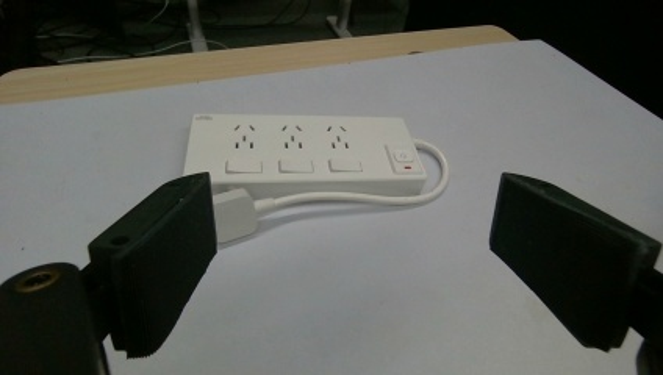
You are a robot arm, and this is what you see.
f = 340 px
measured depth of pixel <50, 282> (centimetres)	6.0
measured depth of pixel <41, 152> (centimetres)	29.8
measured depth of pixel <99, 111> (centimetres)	33.9
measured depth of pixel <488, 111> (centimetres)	43.2
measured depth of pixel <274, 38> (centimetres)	184.5
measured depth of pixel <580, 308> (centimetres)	7.4
